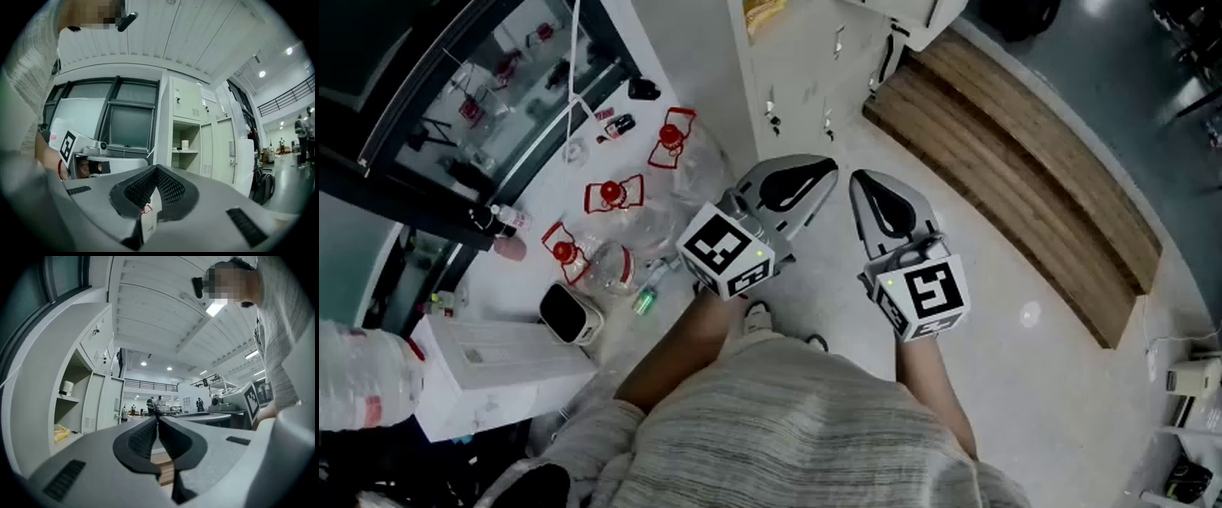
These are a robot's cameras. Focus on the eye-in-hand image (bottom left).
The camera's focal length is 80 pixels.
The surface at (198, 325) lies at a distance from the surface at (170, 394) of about 3.69 m.
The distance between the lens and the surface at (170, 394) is 4.44 m.
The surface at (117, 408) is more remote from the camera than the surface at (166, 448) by 0.42 m.
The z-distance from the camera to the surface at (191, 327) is 1.52 m.
